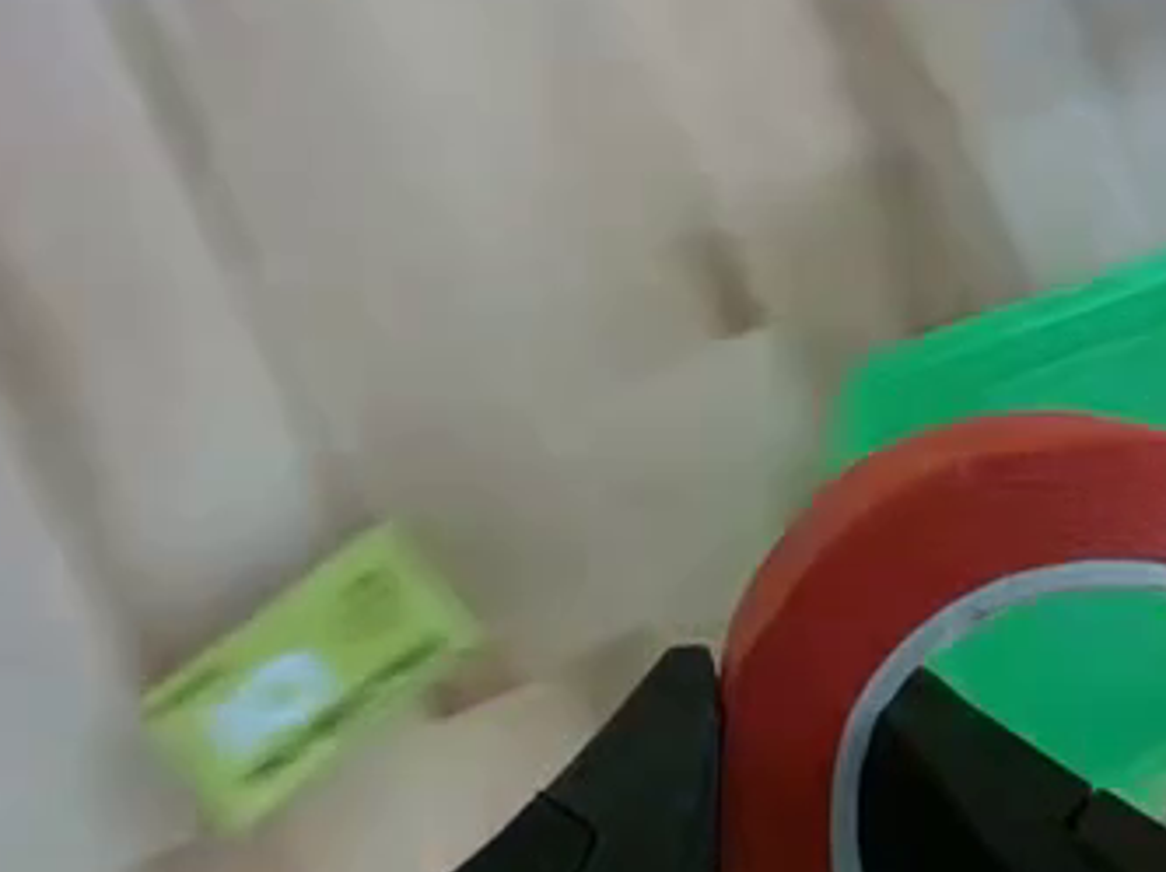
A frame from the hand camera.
**To slide the red tape roll away from the centre of the photo, which side of it should I push, right or left?**
left

**If the image were mistakenly rotated 180 degrees, which side of centre would the small yellow-green box @ (362, 632) land on, left or right?**
right

**Want the red tape roll closer to the image centre? Push it from which side, left or right?**
right

